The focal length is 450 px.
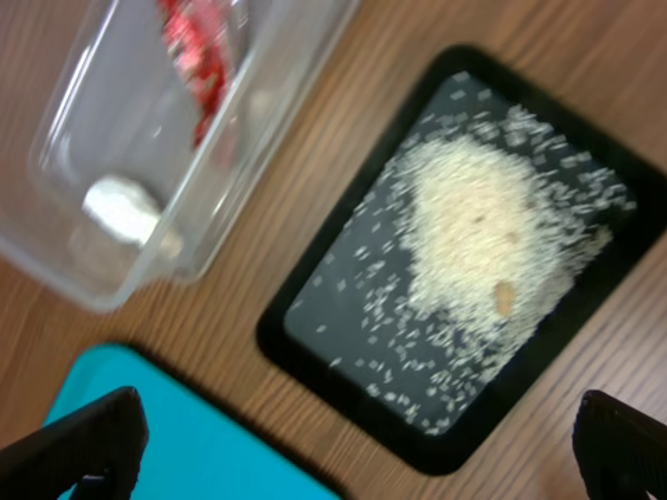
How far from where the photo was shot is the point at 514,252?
33.3cm

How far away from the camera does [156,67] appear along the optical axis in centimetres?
37.6

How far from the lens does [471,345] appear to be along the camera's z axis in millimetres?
351

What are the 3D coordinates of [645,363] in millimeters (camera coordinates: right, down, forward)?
(236, 86, 325)

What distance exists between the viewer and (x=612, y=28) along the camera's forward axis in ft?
0.98

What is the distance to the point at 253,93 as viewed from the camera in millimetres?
333

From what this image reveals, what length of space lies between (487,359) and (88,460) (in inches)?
12.62

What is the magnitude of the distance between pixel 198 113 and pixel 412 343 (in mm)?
256

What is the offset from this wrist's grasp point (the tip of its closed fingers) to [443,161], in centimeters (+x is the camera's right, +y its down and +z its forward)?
(7.9, -10.1, 24.0)

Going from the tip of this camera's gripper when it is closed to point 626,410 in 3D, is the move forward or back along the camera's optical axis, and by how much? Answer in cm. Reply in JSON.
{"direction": "back", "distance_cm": 1.7}

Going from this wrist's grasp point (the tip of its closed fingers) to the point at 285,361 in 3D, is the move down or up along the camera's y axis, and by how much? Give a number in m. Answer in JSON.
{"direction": "down", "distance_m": 0.062}

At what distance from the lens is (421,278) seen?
35.3 cm

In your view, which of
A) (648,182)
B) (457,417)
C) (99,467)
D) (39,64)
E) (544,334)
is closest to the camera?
(99,467)

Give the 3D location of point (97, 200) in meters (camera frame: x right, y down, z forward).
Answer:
(-0.189, -0.040, 0.371)

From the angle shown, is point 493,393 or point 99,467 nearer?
point 99,467

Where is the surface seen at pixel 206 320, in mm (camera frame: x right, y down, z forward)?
(-112, 62, 407)

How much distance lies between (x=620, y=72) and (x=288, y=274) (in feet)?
0.95

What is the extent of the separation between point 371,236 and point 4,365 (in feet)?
1.31

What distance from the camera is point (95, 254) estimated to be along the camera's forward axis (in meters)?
0.39

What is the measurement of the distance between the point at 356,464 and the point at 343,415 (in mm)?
47

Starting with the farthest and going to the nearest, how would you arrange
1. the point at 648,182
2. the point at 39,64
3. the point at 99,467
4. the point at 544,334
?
the point at 39,64
the point at 544,334
the point at 648,182
the point at 99,467

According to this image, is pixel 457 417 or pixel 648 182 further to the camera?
pixel 457 417

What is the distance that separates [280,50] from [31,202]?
0.29m

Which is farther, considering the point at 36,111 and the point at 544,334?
the point at 36,111

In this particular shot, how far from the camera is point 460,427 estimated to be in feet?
1.19

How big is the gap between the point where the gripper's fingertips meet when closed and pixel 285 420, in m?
0.33

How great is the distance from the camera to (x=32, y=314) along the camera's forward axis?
451 mm
